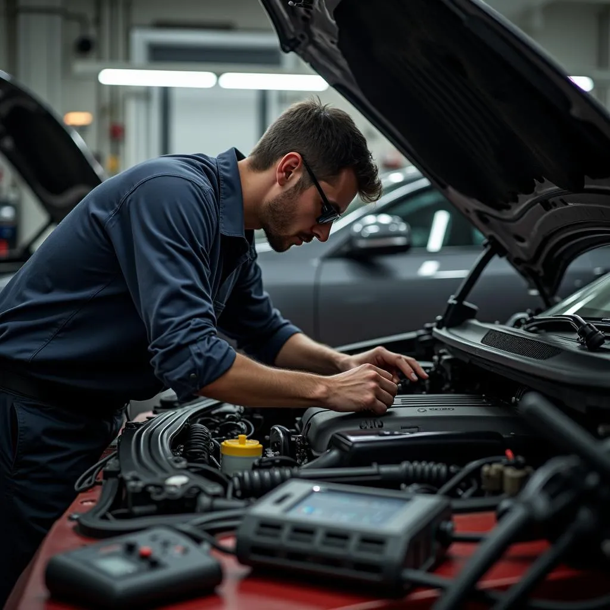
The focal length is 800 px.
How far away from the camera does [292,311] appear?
155 inches

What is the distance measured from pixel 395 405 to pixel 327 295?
231cm

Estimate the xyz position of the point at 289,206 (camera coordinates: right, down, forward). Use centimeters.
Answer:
(-4, -23, 189)

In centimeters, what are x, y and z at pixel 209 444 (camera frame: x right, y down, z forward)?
(-20, 29, 168)

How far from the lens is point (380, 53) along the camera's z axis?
5.96ft

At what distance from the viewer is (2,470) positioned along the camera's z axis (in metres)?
1.73

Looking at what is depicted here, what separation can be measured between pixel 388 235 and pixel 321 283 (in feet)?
1.33

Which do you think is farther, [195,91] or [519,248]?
[195,91]

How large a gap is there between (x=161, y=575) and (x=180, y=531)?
0.49 ft

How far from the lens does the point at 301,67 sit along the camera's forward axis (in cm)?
912

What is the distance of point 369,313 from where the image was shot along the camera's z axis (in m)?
3.93

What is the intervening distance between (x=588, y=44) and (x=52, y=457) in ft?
31.2

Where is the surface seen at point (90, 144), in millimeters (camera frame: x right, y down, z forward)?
(-2503, -1876, 9320)

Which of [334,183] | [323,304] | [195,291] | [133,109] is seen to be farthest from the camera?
[133,109]

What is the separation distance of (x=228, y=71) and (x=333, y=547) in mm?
7429

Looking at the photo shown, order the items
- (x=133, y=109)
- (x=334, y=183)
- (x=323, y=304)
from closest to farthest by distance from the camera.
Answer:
(x=334, y=183) < (x=323, y=304) < (x=133, y=109)

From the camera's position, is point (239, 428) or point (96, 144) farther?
point (96, 144)

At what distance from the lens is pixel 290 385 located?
1.58 meters

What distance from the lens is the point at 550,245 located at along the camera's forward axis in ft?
7.14

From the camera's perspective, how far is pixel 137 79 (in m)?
7.95

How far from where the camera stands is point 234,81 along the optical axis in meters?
8.00

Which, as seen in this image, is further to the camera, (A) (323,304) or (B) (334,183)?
(A) (323,304)

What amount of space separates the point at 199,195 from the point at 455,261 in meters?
2.63
